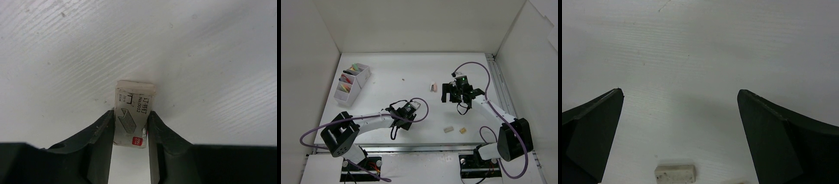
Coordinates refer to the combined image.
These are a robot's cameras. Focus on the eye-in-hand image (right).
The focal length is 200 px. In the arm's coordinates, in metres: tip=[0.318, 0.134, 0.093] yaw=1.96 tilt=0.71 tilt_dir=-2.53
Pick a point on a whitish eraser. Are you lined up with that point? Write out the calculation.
Whitish eraser: at (675, 174)
Spot straight below the gripper: (693, 71)
Error right in the picture ≈ -0.023 m
Error up in the picture ≈ -0.137 m
Picture right, in the arm's axes = (cos(yaw), sin(yaw)) = (cos(1.96), sin(1.96)) = (-0.379, 0.925)
Picture up, in the arm's axes = (-sin(yaw), cos(yaw)) = (-0.925, -0.379)
Move = error right · picture right + error up · picture up = -0.023 · (-0.379, 0.925) + (-0.137) · (-0.925, -0.379) = (0.135, 0.031) m
Goal = tip + move = (0.318, 0.134) + (0.135, 0.031) = (0.453, 0.165) m
Length of the move = √(0.135² + 0.031²) = 0.139 m
Lined up (within 0.02 m)? 0.139 ≥ 0.02, so no
